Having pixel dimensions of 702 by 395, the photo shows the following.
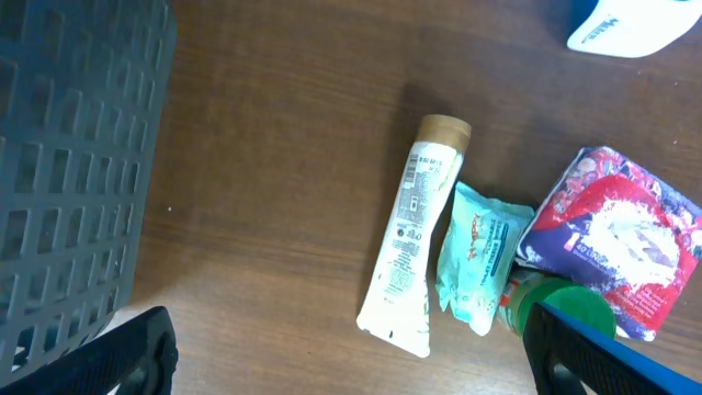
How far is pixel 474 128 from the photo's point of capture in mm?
364

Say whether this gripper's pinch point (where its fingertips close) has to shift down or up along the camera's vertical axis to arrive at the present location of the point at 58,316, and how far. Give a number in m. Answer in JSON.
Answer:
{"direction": "down", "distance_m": 0.046}

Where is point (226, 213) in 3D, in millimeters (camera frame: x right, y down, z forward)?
(-126, 15, 358)

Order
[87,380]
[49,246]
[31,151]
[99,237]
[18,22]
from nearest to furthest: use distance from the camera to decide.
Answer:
[87,380], [18,22], [31,151], [49,246], [99,237]

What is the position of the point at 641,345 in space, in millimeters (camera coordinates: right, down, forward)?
(297, 150, 361)

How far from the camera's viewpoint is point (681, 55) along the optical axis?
1.205ft

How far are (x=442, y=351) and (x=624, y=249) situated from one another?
0.189 meters

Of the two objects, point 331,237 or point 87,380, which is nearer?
point 87,380

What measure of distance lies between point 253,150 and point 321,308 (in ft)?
0.569

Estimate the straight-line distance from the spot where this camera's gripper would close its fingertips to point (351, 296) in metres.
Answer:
0.271

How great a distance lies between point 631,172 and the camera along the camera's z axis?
30.8cm

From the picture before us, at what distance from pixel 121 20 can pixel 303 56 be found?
16.2cm

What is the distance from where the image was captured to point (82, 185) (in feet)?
0.785

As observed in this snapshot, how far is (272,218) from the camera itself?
1.177 feet

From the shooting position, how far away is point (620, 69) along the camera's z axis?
366 mm

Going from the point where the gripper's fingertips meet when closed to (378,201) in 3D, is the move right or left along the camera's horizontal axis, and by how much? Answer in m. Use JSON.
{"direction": "right", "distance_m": 0.028}

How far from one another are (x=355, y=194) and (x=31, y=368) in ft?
0.885

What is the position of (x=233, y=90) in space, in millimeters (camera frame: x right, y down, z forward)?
(-121, -110, 361)

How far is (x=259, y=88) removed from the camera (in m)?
0.361

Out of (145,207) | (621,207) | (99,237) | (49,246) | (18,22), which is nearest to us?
(18,22)

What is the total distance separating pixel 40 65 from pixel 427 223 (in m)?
0.278

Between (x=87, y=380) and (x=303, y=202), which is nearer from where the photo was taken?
(x=87, y=380)

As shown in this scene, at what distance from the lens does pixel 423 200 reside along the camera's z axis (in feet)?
1.036

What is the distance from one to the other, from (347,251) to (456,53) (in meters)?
0.232

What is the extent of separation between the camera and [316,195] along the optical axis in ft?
1.181

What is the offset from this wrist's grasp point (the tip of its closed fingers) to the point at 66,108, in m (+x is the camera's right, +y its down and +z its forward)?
(-0.167, -0.087, 0.113)
